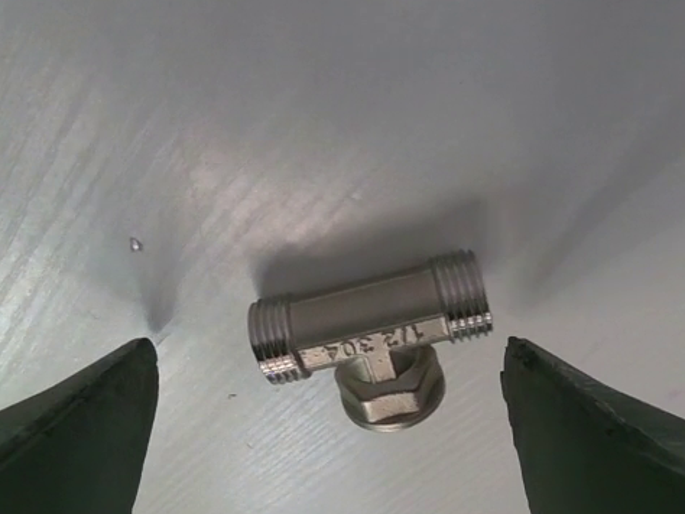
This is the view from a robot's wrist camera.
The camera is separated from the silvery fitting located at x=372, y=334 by 138 mm.
